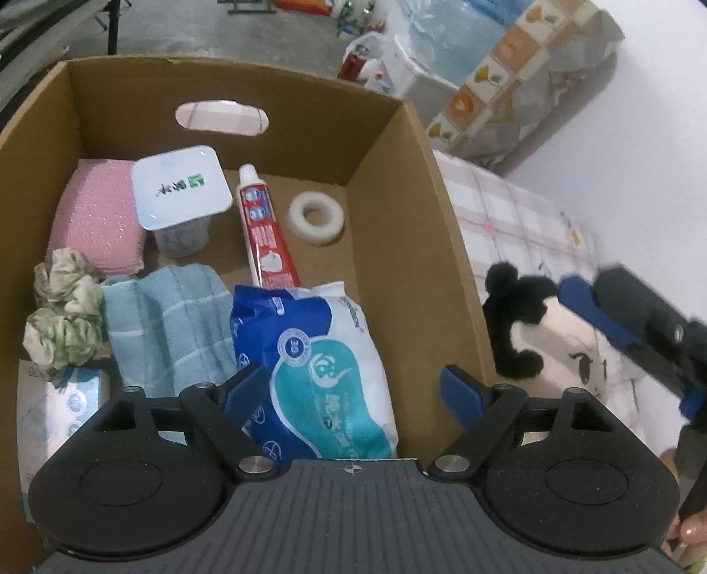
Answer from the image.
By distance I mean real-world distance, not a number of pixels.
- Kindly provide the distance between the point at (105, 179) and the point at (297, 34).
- 1588 mm.
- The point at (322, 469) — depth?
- 60 mm.
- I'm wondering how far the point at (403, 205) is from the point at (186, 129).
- 181 mm.
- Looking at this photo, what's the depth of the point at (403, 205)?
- 221 mm.
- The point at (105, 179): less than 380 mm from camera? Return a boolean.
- True
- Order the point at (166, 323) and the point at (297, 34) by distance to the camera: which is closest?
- The point at (166, 323).
